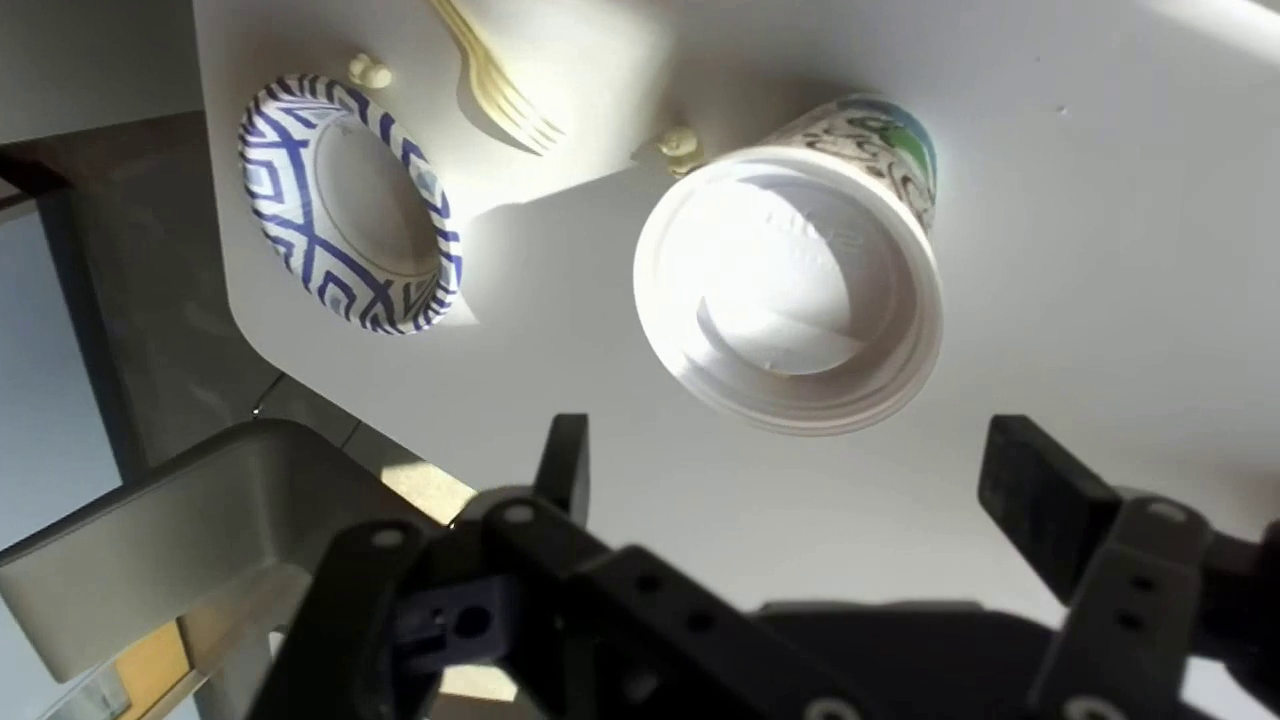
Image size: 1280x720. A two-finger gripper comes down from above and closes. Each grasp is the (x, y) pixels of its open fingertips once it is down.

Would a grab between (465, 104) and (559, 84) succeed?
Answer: Yes

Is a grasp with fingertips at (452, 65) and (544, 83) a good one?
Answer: No

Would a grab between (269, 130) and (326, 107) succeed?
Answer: No

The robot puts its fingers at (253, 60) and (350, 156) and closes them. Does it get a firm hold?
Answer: Yes

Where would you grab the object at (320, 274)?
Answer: [[288, 55], [337, 133]]

